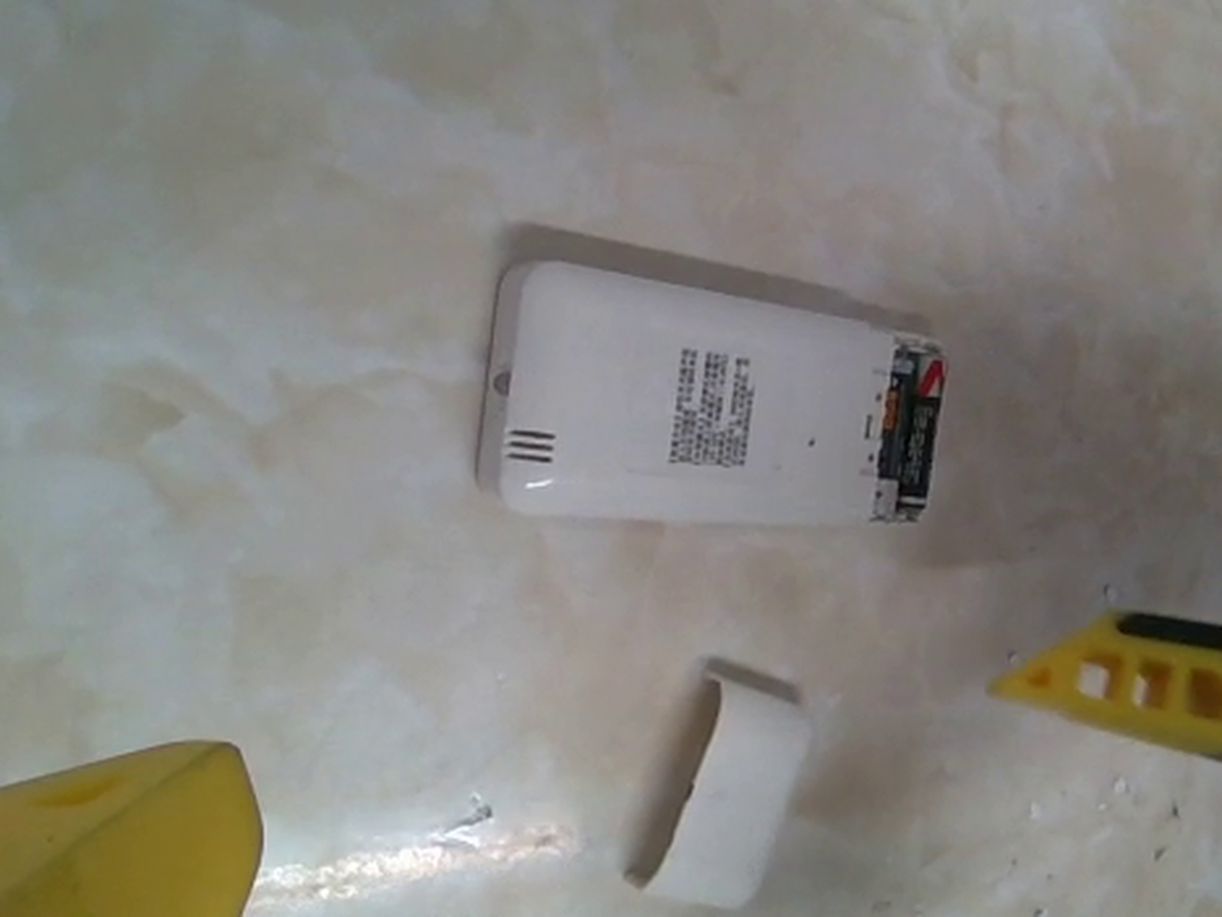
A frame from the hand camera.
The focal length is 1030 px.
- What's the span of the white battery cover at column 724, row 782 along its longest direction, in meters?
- close to 0.056 meters
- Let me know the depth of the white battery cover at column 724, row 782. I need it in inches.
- The camera is 10.2 inches from the white battery cover at column 724, row 782.
